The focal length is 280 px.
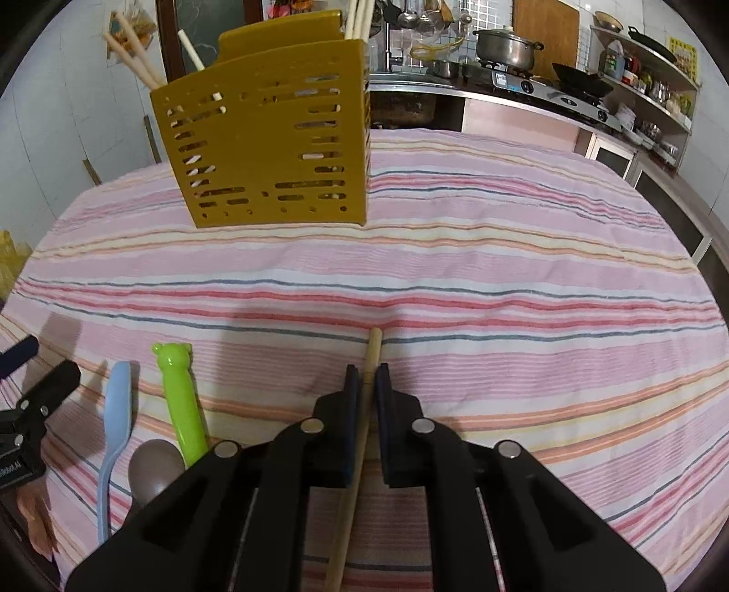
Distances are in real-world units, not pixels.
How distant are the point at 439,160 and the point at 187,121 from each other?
232 mm

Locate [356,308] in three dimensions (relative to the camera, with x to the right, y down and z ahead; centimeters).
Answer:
(-0.5, 0.5, 14.7)

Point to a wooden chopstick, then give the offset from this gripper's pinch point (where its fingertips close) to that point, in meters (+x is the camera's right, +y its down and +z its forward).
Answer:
(372, 349), offset (0.002, -0.013, 0.000)

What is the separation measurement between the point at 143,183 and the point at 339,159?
0.347 metres

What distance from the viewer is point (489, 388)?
0.383 ft

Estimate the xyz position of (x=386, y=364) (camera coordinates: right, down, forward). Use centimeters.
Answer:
(0.9, 2.9, 12.1)

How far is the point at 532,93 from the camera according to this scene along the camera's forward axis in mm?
676

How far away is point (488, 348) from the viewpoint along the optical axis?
0.129m

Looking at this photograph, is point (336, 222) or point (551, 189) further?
point (551, 189)

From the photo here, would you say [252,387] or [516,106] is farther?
[516,106]

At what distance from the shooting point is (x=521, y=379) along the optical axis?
4.63 inches

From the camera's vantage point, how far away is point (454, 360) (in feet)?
0.415

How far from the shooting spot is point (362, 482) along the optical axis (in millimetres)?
95

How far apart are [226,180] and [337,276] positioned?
115 millimetres

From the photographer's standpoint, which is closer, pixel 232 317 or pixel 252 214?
pixel 232 317

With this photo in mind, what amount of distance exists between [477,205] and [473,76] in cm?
110.3

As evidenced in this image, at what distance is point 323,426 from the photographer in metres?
0.074

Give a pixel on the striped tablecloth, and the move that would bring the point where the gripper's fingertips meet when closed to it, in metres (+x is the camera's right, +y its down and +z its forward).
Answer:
(501, 283), offset (0.081, -0.046, 0.026)

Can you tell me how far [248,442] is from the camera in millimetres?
104

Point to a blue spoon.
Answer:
(120, 401)

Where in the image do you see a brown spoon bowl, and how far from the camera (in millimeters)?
(155, 469), 88 millimeters

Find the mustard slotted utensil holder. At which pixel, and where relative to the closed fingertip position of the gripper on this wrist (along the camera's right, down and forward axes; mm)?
[269, 141], offset (-63, -138, 24)

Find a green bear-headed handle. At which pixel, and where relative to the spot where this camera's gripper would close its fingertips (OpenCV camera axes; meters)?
(180, 401), offset (-0.087, 0.011, -0.026)
